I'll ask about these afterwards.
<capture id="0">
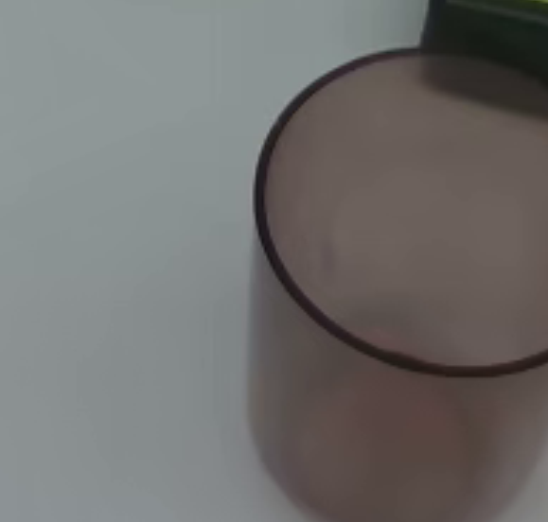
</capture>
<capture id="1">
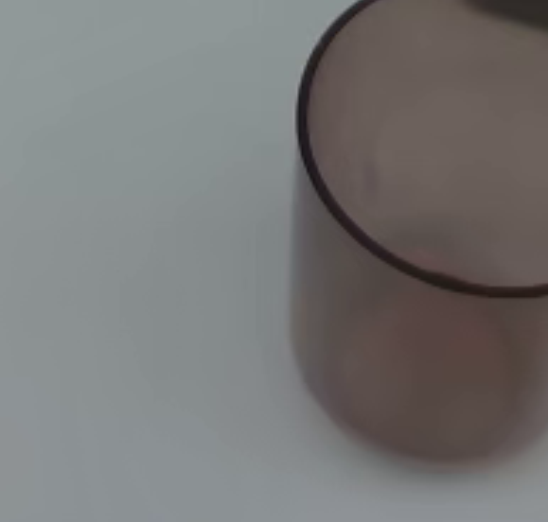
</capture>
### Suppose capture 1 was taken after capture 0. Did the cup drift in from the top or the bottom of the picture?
the bottom

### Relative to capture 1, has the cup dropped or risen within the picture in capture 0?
dropped

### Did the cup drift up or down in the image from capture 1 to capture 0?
down

